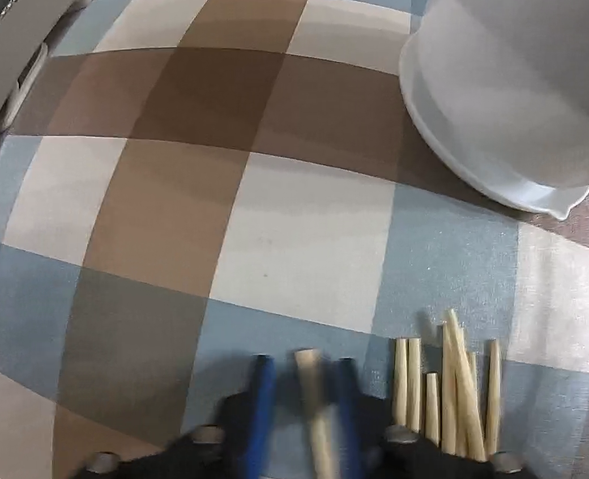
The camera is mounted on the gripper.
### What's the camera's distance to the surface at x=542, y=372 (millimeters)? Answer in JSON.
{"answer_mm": 118}

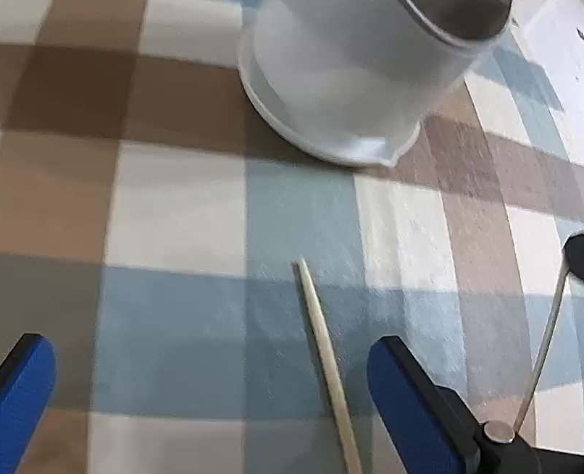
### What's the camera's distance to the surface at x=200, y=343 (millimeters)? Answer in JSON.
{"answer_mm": 180}

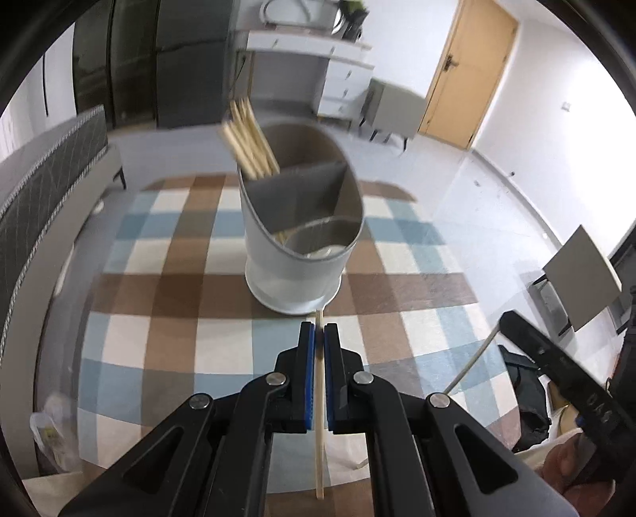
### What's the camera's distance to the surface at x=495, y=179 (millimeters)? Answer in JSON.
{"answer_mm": 2032}

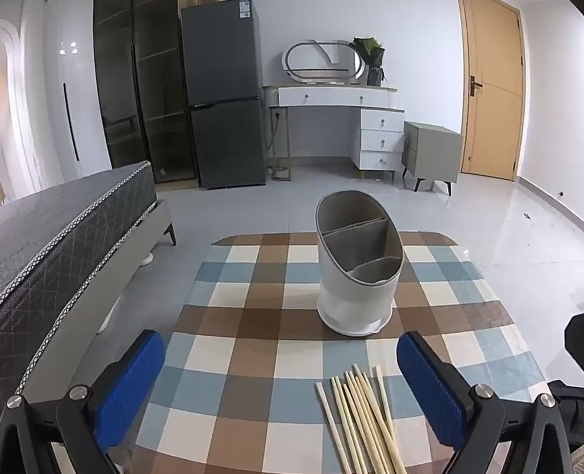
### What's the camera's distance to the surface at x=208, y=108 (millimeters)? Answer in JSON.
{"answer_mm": 1619}

